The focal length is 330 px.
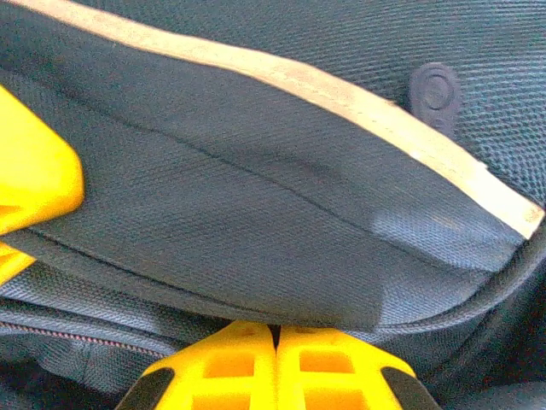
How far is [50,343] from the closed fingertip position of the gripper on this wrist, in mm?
65

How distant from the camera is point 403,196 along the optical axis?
0.077 meters

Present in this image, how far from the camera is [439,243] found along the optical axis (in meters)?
0.079

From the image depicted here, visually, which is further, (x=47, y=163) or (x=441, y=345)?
(x=441, y=345)

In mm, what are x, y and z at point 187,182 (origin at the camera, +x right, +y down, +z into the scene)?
(-19, -5, 73)

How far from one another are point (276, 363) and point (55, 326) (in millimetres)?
53

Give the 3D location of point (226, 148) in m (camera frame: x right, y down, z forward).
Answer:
(-0.011, -0.013, 0.075)

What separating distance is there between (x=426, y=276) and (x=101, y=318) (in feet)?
0.258

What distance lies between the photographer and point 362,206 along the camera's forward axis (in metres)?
0.077

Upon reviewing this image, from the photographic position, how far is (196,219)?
0.073 metres

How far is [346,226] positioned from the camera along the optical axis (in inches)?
3.04

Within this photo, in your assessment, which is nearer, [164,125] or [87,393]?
[164,125]

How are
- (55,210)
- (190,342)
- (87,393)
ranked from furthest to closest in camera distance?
(87,393), (190,342), (55,210)

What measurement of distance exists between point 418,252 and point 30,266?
8.9 centimetres

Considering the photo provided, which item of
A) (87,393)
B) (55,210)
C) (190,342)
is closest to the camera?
(55,210)

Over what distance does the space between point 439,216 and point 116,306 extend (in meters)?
0.079

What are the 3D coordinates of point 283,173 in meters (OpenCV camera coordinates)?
(0.002, -0.007, 0.077)

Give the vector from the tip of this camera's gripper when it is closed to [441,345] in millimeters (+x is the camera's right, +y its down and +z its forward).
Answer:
(47, 5, 2)

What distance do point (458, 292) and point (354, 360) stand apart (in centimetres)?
3.4

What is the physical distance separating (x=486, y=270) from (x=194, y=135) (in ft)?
0.253

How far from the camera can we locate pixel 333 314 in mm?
77

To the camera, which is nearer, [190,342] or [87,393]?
[190,342]

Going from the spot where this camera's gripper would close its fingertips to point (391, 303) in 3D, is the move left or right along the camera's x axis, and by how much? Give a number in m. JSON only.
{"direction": "right", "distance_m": 0.027}

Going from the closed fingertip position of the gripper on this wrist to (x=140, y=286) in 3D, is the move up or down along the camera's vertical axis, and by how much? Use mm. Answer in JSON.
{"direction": "up", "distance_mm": 18}

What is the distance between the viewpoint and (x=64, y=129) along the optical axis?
0.075m

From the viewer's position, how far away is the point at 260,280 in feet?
0.242

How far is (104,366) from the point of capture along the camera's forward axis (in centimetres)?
9.7
